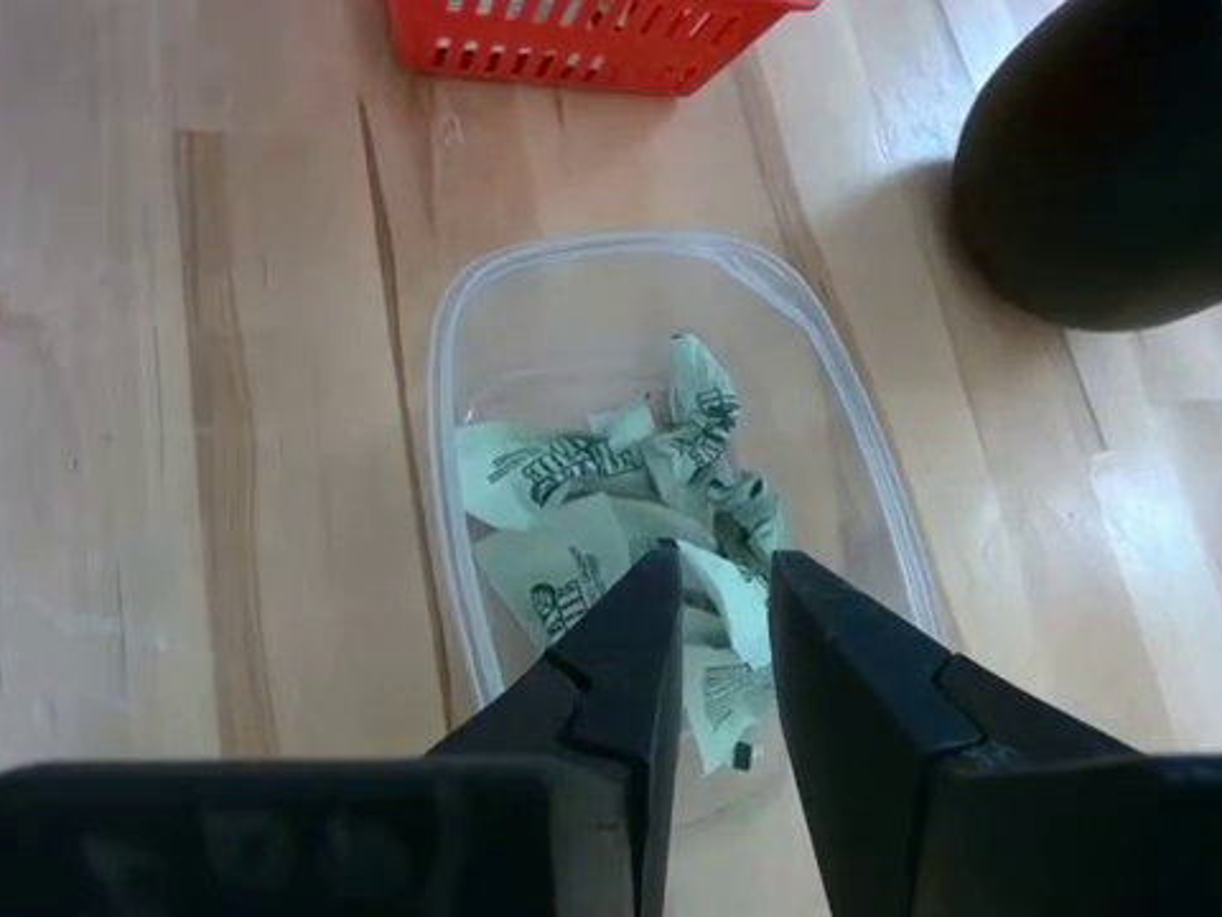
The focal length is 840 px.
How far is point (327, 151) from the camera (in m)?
0.21
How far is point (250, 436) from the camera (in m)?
0.18
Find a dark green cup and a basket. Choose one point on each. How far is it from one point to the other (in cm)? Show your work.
Dark green cup: at (1192, 128), depth: about 20.4 cm
Basket: at (627, 47), depth: about 22.4 cm
Difference across the image: about 14.4 cm
Depth difference = 22.4 - 20.4 = 2.0 cm
Straight-line distance = sqrt(difference across the image^2 + depth difference^2) = sqrt(14.4^2 + 2.0^2) = 14.5 cm
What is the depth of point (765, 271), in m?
0.19
